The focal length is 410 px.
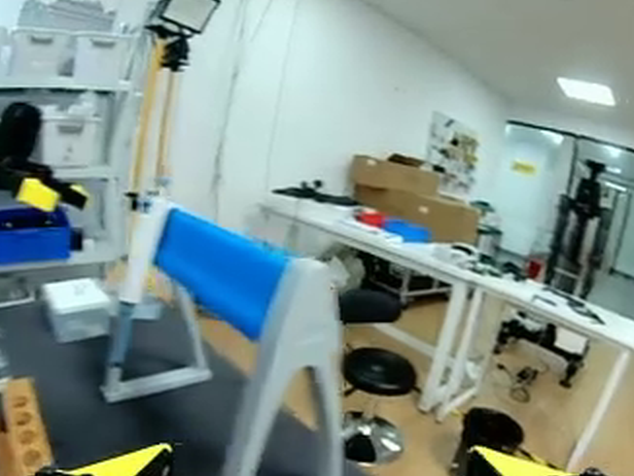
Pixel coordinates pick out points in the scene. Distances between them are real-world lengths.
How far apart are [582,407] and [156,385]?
2.64 m

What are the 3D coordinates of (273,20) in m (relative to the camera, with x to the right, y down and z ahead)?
(-0.322, -1.639, 2.742)

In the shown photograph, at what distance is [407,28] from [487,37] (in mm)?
788

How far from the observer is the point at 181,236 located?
15.94 inches

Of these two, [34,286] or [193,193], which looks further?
[193,193]

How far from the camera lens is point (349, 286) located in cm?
313.9

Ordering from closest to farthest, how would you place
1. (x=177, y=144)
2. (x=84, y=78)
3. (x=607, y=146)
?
(x=84, y=78), (x=177, y=144), (x=607, y=146)

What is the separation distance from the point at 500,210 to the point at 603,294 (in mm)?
1974

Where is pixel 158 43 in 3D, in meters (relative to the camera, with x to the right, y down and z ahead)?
(-0.711, -0.918, 1.635)

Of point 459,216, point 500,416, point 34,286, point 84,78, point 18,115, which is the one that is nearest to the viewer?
point 18,115

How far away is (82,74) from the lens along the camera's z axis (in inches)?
62.35

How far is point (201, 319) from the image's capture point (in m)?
2.55

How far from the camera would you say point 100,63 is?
1612 millimetres

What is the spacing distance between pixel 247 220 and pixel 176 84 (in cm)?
122.6

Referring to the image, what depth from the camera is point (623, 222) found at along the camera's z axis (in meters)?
4.34

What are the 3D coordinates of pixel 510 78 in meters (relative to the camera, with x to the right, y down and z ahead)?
(2.330, -2.060, 4.407)

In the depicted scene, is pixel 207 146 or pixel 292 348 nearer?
pixel 292 348

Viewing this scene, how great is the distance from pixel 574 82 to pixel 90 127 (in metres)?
4.43

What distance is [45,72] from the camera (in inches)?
58.13

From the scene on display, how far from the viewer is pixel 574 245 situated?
2533mm

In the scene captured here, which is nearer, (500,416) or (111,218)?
(500,416)

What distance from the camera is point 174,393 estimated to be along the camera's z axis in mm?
527

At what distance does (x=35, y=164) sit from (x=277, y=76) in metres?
2.69
